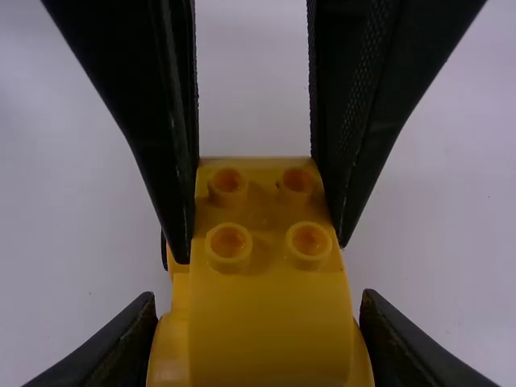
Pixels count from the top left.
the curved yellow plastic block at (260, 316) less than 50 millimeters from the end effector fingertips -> Yep.
